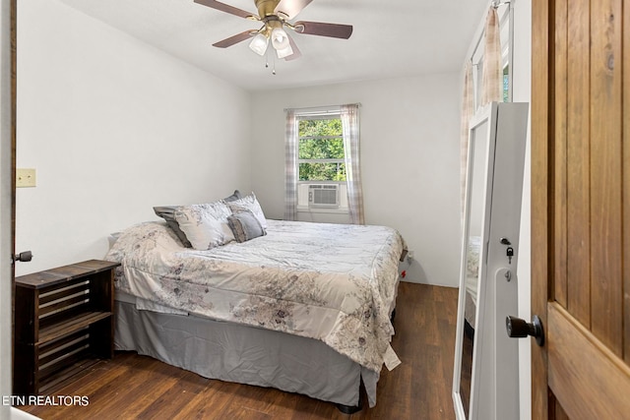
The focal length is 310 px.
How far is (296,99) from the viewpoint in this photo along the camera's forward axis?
4500 mm

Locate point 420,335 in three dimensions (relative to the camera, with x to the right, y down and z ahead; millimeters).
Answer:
(903, 1075, 2672)

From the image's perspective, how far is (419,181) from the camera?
4012 millimetres

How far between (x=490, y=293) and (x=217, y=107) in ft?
12.2

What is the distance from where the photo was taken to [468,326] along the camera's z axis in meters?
1.63

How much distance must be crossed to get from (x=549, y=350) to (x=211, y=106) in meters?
3.98

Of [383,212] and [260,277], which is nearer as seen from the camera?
[260,277]

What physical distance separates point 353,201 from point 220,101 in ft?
7.12

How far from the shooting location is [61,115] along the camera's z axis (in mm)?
2291

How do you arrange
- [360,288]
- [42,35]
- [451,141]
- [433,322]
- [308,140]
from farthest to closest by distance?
[308,140] → [451,141] → [433,322] → [42,35] → [360,288]

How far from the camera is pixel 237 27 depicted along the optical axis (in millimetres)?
2693

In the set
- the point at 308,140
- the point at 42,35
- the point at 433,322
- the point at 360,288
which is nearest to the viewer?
the point at 360,288

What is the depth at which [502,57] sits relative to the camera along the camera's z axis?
2.11 metres

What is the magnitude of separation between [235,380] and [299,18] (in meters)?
2.74

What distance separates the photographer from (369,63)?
3521mm

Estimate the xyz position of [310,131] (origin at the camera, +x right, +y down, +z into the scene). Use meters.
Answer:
(-0.06, -1.14, 4.55)

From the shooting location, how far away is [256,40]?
2.28 m

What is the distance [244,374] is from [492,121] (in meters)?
2.00

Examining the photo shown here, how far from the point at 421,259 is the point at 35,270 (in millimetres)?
3798

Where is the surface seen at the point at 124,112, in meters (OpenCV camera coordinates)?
(-1.69, -0.86, 2.78)

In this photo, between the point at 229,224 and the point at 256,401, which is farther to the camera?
the point at 229,224

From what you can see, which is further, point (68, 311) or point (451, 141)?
point (451, 141)

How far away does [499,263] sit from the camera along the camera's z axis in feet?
4.27
